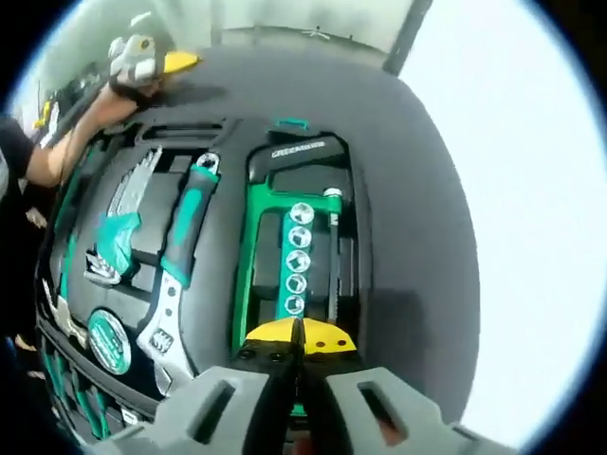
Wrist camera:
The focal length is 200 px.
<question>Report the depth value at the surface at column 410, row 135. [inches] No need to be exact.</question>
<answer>11 in.</answer>
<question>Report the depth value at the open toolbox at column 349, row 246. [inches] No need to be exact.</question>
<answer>6 in.</answer>
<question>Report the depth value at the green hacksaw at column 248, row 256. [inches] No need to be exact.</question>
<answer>5 in.</answer>
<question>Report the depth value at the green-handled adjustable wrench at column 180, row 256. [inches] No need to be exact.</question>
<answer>5 in.</answer>
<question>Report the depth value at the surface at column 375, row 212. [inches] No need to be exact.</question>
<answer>8 in.</answer>
